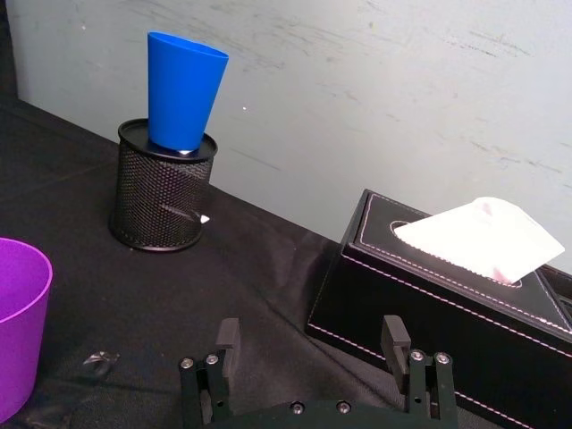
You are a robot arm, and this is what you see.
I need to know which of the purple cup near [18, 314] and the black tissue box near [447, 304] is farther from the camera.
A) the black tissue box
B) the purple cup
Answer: A)
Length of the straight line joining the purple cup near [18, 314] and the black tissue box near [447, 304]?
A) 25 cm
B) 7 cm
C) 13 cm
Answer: A)
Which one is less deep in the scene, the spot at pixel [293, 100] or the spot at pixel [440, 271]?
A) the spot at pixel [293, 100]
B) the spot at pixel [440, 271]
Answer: B)
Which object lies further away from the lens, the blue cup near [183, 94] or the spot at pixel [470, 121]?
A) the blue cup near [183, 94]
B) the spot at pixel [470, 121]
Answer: B)
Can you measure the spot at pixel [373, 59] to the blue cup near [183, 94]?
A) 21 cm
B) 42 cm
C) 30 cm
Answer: B)
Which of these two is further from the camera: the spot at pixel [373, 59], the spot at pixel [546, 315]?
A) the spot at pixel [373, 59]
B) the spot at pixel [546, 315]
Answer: A)
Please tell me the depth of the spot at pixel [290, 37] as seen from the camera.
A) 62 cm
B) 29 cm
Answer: A)
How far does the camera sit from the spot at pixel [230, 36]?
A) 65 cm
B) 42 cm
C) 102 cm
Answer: A)
